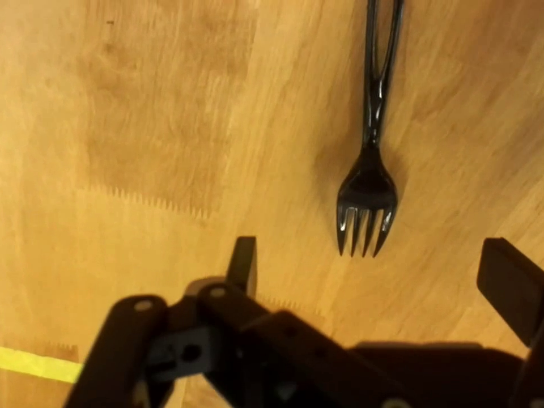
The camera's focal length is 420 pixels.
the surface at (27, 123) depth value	21 centimetres.
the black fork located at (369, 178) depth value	19 centimetres.
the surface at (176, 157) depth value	21 centimetres.
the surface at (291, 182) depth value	21 centimetres.
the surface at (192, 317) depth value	11 centimetres.
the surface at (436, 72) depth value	18 centimetres.
